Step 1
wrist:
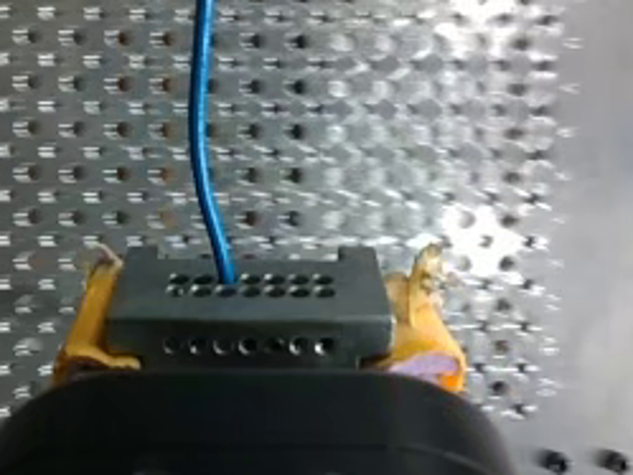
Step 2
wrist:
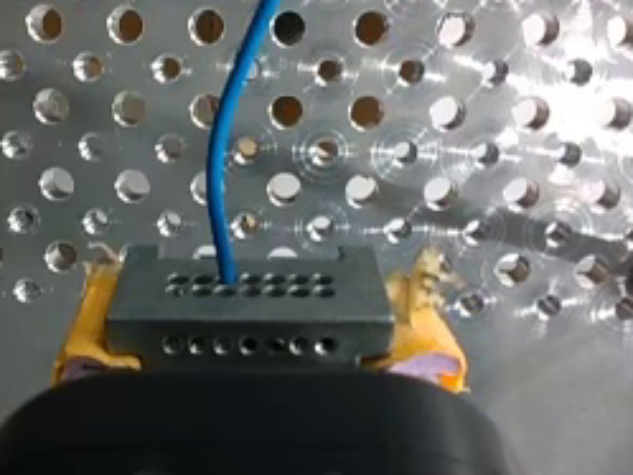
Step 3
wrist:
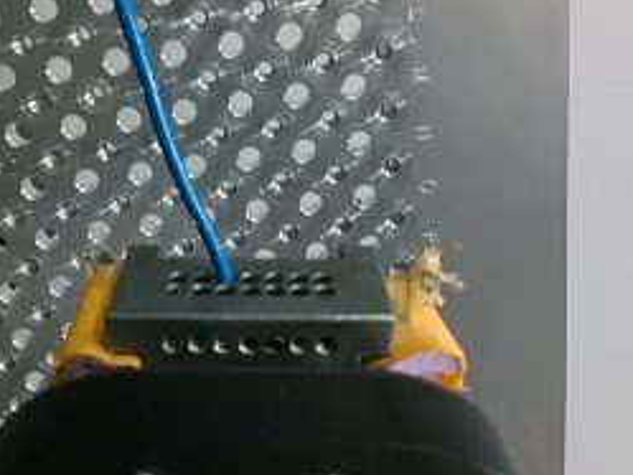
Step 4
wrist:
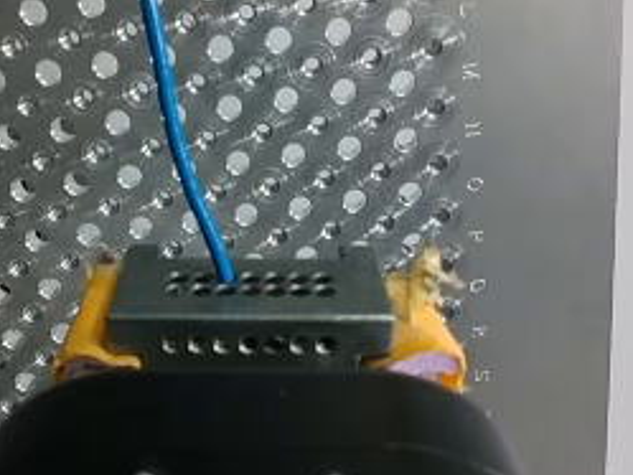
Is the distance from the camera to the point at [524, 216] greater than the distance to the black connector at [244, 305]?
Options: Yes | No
Yes
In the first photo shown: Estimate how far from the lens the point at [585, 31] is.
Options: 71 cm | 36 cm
36 cm
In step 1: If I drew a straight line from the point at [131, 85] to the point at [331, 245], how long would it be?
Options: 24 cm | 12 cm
12 cm
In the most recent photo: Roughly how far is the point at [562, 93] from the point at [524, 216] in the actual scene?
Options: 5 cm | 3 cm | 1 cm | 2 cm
5 cm
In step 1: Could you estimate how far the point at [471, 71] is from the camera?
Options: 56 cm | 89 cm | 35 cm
35 cm
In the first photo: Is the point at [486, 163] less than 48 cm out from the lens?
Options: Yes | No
Yes
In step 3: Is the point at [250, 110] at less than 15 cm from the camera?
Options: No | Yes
No
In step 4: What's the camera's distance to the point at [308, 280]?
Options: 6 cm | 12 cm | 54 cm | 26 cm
12 cm
